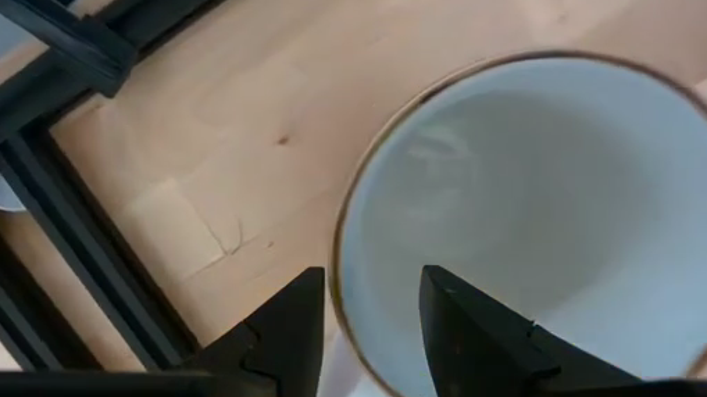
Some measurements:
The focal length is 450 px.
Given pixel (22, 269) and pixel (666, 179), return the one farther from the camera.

Of pixel (22, 269) and pixel (666, 179), the one farther from the camera is pixel (22, 269).

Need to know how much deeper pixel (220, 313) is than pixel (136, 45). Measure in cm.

The offset in depth of pixel (220, 313) relative to pixel (136, 45) is 3.8 cm.

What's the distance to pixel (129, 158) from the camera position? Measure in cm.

In this image, the depth of pixel (129, 158) is roughly 21.6 cm.

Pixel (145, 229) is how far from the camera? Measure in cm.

Looking through the camera, pixel (145, 229) is about 22.2 cm away.

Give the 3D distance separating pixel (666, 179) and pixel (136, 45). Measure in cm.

Pixel (136, 45) lies at a distance from pixel (666, 179) of about 19.9 cm.

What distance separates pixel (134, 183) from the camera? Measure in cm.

The image puts pixel (134, 183) at a depth of 21.8 cm.

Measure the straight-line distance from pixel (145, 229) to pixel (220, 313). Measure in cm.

Measured in 3D, the distance from pixel (145, 229) to pixel (220, 313) is 5.7 cm.

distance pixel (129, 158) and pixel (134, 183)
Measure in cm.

Going straight from pixel (129, 158) to pixel (134, 183) covers 1.2 cm.

